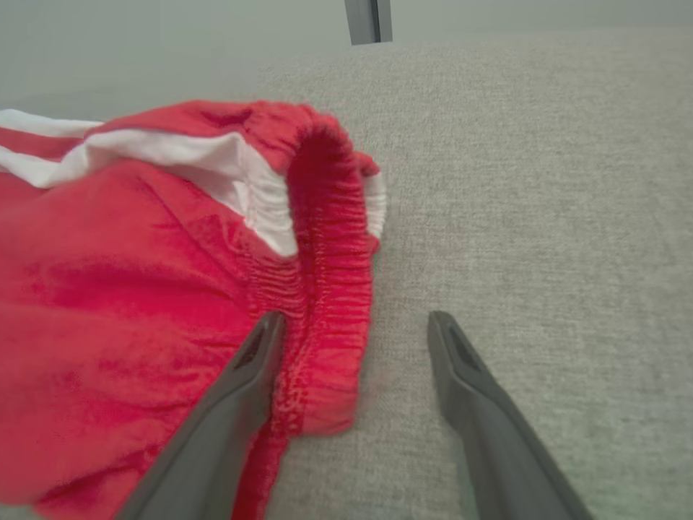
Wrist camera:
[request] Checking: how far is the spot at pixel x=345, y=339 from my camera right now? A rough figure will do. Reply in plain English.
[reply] Roughly 96 millimetres.
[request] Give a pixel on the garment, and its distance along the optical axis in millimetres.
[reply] x=68, y=289, 113 millimetres
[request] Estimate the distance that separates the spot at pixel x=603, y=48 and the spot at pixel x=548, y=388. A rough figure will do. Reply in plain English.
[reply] Approximately 213 millimetres.
